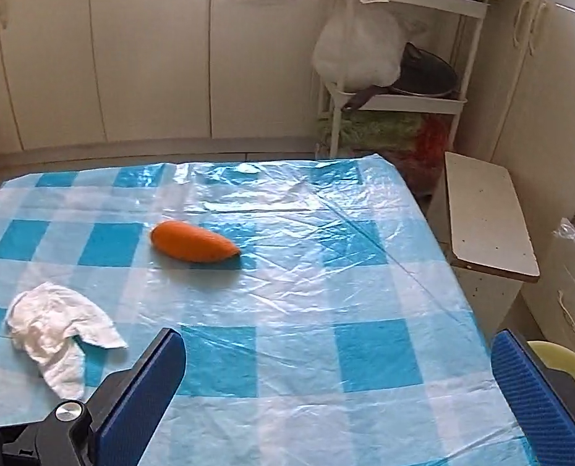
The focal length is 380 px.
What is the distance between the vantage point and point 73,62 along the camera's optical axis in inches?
37.94

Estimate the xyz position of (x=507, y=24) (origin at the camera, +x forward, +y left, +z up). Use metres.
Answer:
(0.730, -0.533, 0.527)

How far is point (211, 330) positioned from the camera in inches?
10.51

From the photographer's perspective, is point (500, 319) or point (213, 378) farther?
point (500, 319)

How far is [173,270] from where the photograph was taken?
0.309 metres

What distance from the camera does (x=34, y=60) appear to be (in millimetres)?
932

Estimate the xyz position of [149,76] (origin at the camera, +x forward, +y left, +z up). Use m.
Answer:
(1.033, 0.430, 0.466)

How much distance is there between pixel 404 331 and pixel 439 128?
2.828ft

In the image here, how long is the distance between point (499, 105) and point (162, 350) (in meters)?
0.992

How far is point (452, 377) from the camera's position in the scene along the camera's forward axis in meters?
0.236

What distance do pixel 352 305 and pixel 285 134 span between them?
3.205 feet

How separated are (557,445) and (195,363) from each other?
0.227 metres

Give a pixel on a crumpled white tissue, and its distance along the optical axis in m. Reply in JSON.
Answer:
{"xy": [58, 334], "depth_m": 0.240}

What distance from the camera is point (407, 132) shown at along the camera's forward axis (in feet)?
3.168

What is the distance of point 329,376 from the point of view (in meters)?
0.242

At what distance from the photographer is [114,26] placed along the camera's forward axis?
914 mm

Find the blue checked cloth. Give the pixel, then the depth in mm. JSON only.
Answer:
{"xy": [339, 442], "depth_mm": 205}

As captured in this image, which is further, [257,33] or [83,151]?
[83,151]

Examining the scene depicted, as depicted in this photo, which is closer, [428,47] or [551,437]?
[551,437]
